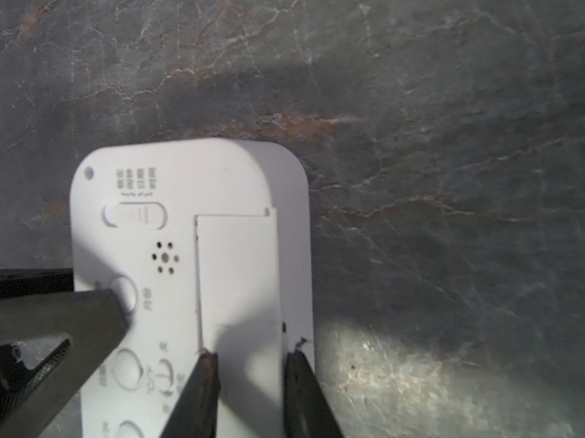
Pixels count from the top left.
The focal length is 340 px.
How far forward of the tool tip is the thin white cover strip seen at (x=238, y=265), along the tool axis? Use centimeters.
Answer: 0.9 cm
For this frame, decide whether the end effector is aligned with the thin white cover strip seen at (x=238, y=265) to within 5 cm.
A: Yes
B: No
Answer: A
